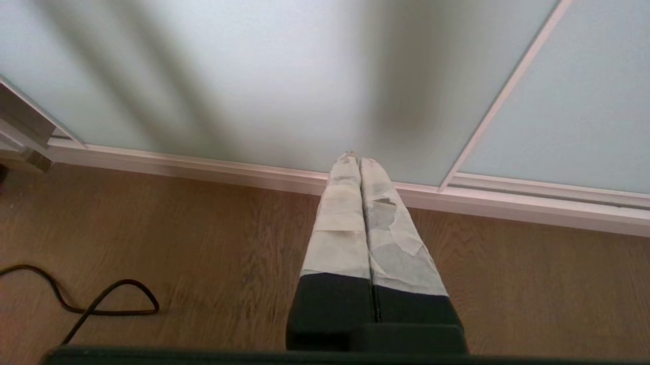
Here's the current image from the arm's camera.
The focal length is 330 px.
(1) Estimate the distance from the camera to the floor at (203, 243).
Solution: 72.5 cm.
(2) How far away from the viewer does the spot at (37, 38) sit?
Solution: 47.5 cm.
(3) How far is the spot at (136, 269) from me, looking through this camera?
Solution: 70.0 cm.
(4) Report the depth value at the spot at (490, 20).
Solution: 35.3 cm.
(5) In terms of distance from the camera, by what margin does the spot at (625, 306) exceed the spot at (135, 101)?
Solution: 11.8 cm.
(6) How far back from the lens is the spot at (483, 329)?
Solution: 67.5 cm.
